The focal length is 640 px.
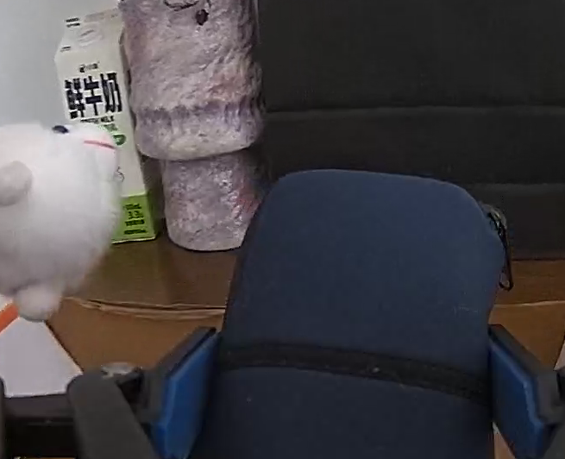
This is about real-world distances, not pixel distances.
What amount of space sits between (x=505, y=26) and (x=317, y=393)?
410 millimetres

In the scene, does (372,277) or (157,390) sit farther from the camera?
(372,277)

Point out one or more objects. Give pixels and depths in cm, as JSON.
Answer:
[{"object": "pouch", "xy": [359, 316], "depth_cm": 11.7}, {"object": "black bag", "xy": [415, 31], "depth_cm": 47.5}]

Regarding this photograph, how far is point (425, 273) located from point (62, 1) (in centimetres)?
69.3

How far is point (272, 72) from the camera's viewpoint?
1.719 ft

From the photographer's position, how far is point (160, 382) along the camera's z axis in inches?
4.03

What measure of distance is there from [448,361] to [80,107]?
571 millimetres

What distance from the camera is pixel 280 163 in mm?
549

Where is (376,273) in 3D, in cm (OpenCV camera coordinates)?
(1.8, 0.8, 12.1)

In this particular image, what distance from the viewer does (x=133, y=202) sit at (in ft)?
2.117

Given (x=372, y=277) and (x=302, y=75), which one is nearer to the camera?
(x=372, y=277)

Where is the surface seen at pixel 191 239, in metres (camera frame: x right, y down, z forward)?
(-0.089, 0.010, 0.621)

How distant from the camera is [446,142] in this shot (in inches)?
19.48

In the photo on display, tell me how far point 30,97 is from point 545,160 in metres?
0.607

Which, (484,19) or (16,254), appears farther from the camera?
(484,19)

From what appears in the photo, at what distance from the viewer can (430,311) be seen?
4.58 inches

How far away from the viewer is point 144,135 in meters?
0.582

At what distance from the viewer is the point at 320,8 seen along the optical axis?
1.624 ft
